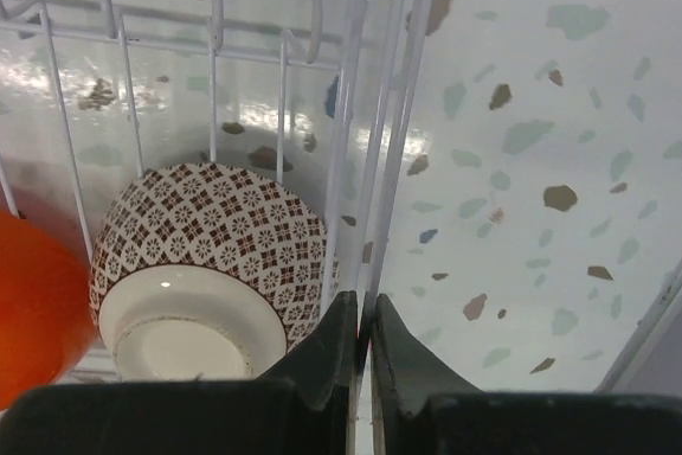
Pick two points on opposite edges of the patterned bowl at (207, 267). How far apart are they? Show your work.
True size ≈ 9.4 cm
Edge pixels: (91, 271), (322, 271)
Apparent size = 322 − 91 = 231 px
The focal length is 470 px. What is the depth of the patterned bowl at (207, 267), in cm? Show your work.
Distance = focal length × true size ÷ apparent size = 470 × 9.4 ÷ 231 = 19.1 cm
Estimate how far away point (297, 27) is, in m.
0.196
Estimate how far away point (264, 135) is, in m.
0.220
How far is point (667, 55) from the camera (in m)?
0.206
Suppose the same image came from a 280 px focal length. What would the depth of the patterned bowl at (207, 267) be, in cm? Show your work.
Distance = focal length × true size ÷ apparent size = 280 × 9.4 ÷ 231 = 11.4 cm
